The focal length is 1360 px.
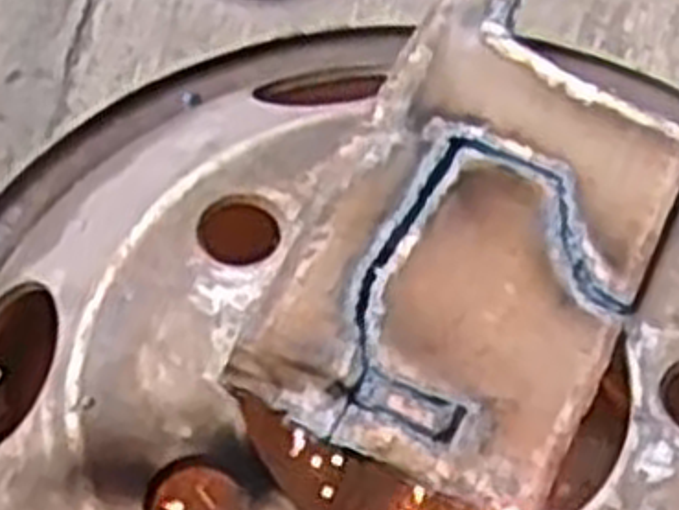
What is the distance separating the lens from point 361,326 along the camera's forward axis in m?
0.524

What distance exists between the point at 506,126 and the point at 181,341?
17.0 centimetres

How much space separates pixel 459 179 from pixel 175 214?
0.118 m

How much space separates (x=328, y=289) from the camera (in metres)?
0.534

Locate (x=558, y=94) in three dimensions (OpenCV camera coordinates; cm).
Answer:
(9.6, -7.0, 59.4)

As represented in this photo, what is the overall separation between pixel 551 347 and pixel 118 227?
185 mm

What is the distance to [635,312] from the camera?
537 mm

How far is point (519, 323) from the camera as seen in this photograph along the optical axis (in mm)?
524

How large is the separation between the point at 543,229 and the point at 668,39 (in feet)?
1.413

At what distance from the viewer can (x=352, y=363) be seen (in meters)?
0.513

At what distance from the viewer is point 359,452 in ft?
1.617

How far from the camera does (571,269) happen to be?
54.0 cm

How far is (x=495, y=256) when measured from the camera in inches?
21.33

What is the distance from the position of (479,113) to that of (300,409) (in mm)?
165

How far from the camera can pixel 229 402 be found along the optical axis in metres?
0.512

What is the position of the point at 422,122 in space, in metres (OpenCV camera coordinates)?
(0.036, -0.057, 0.585)

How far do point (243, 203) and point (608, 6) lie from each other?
466 millimetres

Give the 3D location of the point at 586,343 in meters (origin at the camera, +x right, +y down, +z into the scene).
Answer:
(0.095, 0.034, 0.519)
